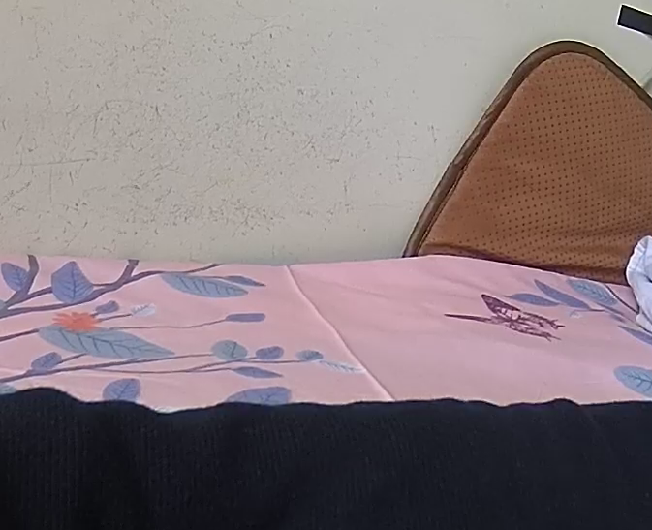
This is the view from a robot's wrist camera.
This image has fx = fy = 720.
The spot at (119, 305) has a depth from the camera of 15 in.
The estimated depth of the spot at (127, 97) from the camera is 16 in.
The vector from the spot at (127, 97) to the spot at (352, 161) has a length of 6 in.
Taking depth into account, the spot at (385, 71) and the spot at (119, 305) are 9 in apart.
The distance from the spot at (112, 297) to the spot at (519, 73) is 12 in.
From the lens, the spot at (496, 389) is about 13 in away.
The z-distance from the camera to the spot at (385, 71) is 18 in.
